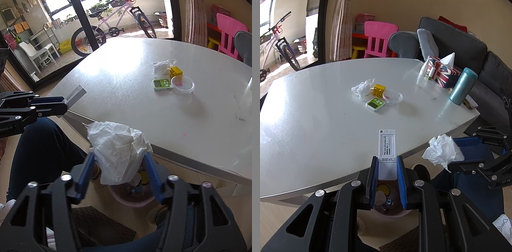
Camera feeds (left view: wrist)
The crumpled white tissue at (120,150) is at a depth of 5 inches.
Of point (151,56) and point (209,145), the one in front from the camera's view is point (209,145).
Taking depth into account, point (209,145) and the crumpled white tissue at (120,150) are 7 inches apart.
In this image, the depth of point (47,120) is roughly 11 inches.
